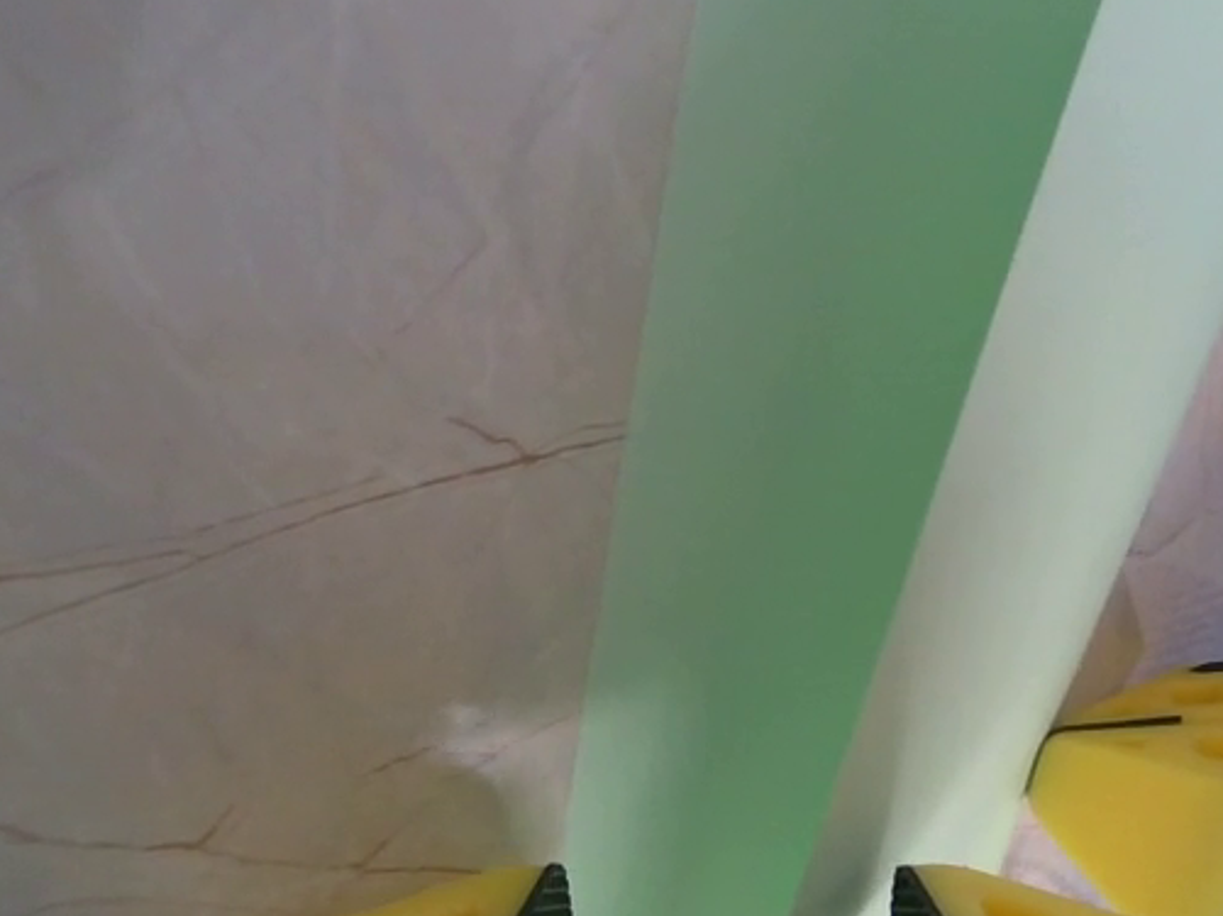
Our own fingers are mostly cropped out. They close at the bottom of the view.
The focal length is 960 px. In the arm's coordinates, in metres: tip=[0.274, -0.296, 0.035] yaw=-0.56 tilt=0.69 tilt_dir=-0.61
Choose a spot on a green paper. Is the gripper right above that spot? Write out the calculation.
Green paper: pixel (872, 101)
Going straight down, the gripper lands at: (716, 901)
Gap right in the picture ≈ 0.013 m
Gap up in the picture ≈ 0.070 m
Picture right, in the arm's axes = (cos(yaw), sin(yaw)) = (cos(-0.56), sin(-0.56)) = (0.847, -0.531)
Picture up, in the arm's axes = (-sin(yaw), cos(yaw)) = (0.531, 0.847)
Move = gap right · picture right + gap up · picture up = 0.013 · (0.847, -0.531) + 0.070 · (0.531, 0.847) = (0.048, 0.052) m
Target = tip + move = (0.274, -0.296) + (0.048, 0.052) = (0.322, -0.244) m
Distance to move = √(0.048² + 0.052²) = 0.071 m
Lined up (within 0.02 m)? 0.071 ≥ 0.02, so no
